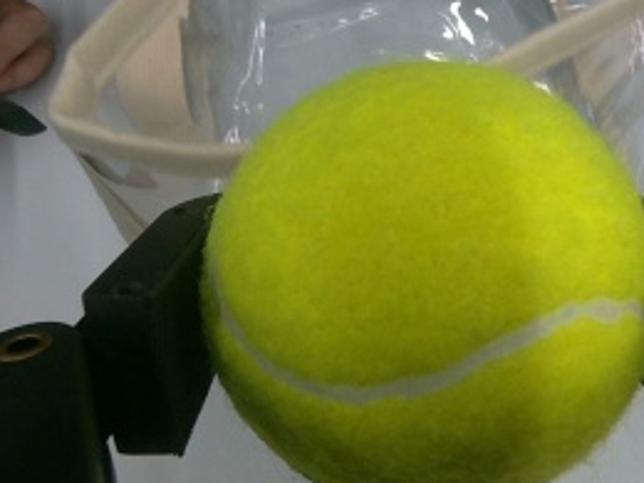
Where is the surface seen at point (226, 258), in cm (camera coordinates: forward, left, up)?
(7.5, 1.3, -0.2)

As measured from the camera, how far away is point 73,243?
35.4 cm

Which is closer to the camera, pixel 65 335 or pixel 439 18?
pixel 65 335

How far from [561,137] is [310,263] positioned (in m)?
0.038

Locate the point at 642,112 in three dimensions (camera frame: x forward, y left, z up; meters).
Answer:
(0.315, -0.199, 0.080)

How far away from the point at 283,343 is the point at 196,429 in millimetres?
272

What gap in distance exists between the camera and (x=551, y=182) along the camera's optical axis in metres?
0.065

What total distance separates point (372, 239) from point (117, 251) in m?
0.310

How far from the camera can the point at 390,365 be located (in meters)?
0.062

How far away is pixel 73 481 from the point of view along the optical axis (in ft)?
0.173

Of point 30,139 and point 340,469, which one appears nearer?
point 340,469

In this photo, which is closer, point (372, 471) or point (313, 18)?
point (372, 471)

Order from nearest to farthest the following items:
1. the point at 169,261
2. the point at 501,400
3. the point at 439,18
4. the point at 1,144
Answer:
1. the point at 501,400
2. the point at 169,261
3. the point at 439,18
4. the point at 1,144

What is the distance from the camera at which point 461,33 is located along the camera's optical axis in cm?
34.9

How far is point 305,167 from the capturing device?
2.79 inches

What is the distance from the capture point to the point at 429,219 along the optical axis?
2.47 inches

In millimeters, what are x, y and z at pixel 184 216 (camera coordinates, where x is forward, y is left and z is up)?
(98, 24, 4)

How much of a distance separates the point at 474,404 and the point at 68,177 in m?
0.362

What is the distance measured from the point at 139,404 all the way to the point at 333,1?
34.1 centimetres

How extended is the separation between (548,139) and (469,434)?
3.9 cm

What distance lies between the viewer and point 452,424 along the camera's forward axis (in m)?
0.060

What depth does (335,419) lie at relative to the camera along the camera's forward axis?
0.212 feet

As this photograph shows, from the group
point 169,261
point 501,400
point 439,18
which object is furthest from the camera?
point 439,18
